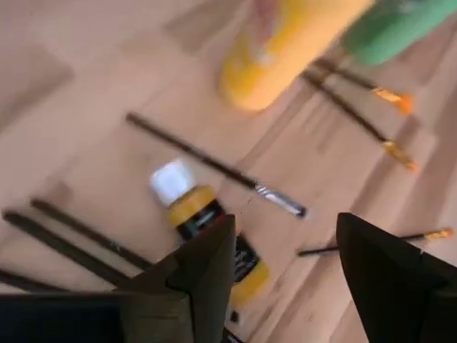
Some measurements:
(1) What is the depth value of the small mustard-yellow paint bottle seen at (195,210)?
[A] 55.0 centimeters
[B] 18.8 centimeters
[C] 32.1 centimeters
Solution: [B]
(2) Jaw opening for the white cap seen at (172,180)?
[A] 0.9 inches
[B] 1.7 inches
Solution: [A]
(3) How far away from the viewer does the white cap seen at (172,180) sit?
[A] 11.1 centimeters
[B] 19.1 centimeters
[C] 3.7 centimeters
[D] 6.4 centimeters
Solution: [B]
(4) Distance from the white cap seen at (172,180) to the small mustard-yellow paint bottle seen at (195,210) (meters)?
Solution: 0.023 meters
